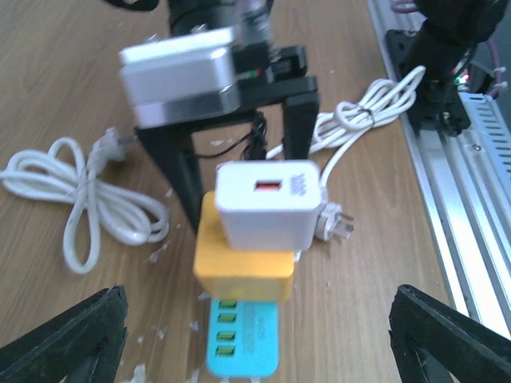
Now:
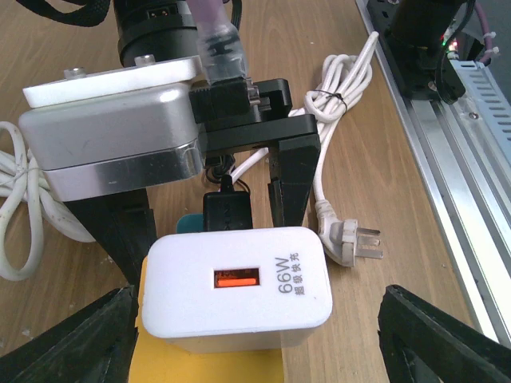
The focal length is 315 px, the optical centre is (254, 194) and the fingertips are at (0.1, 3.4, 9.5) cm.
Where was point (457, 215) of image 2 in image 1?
[453, 238]
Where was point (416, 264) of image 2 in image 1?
[412, 280]
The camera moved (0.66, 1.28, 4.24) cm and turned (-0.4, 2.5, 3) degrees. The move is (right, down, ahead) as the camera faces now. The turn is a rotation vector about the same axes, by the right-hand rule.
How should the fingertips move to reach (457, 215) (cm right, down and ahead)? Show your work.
In image 1: (453, 238)
Lens distortion: small
With the camera's turn undone = (453, 238) rotated by (0.4, -2.5, -3) degrees = (436, 225)
Disparity in x = 436 - 457 = -21 px
Pixels from centre = 436 - 254 = 182 px
Depth = (focal length · move right - pixels from centre · move ahead) / disparity = (315 · 0.66 - 182 · 4.24) / (-21) = (207.9 - 771.68) / (-21) = -563.78 / (-21) = 26.8 cm
Right of the camera ≈ 17.5 cm
Down from the camera ≈ 1.8 cm
Offset = (right, down, depth) - fingertips = (17.5, 1.8, 26.8) - (0.1, 3.4, 9.5) = (17.4, -1.6, 17.3) cm
Between the fingers? no
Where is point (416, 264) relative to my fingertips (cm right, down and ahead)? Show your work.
In image 1: (412, 280)
Lens distortion: small
With the camera's turn undone = (412, 280) rotated by (0.4, -2.5, -3) degrees = (399, 268)
Disparity in x = 399 - 416 = -17 px
Pixels from centre = 399 - 254 = 145 px
Depth = (focal length · move right - pixels from centre · move ahead) / disparity = (315 · 0.66 - 145 · 4.24) / (-17) = (207.9 - 614.8) / (-17) = -406.9 / (-17) = 23.9 cm
Right of the camera = (x - centre x) · depth / focal length = (416 - 254) · 23.9 / 315 = 12.3 cm
Down from the camera = (y - centre y) · depth / focal length = (264 - 194) · 23.9 / 315 = 5.3 cm
Offset = (right, down, depth) - fingertips = (12.3, 5.3, 23.9) - (0.1, 3.4, 9.5) = (12.2, 1.9, 14.4) cm
Between the fingers? no
